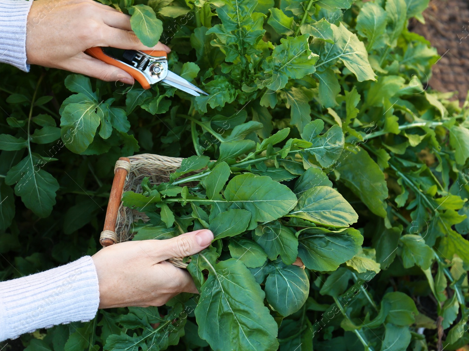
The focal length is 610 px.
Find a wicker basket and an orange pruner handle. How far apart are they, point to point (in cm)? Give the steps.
Wicker basket: at (132, 182), depth ≈ 74.8 cm
Orange pruner handle: at (123, 66), depth ≈ 70.4 cm
Gap in the image plane ≈ 13.6 cm
Depth gap = 74.8 − 70.4 = 4.4 cm
Distance = √(gap in the image plane² + depth gap²) = √(13.6² + 4.4²) = 14.3 cm
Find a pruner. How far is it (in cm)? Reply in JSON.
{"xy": [144, 67], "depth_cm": 70.3}
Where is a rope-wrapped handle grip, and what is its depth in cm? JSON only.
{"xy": [114, 202], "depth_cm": 68.9}
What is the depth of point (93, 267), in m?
0.620
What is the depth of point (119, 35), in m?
0.677
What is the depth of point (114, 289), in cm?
62.4
